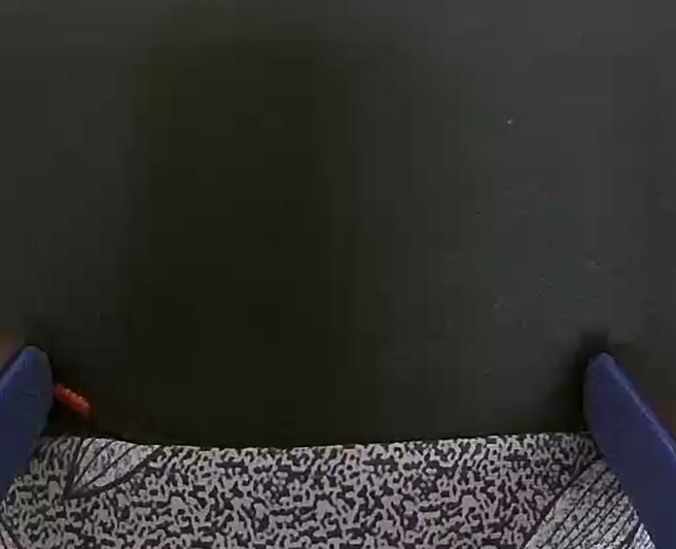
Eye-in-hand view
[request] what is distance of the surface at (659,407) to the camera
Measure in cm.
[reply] Roughly 8.5 cm.
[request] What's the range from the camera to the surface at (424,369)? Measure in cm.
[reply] About 10.6 cm.
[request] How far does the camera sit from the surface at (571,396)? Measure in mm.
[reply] It's 105 mm away.
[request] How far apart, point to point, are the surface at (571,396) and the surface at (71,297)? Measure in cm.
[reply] They're about 9.1 cm apart.
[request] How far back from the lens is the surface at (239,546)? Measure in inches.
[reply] About 4.0 in from the camera.
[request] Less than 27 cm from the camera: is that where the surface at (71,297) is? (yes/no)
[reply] Yes
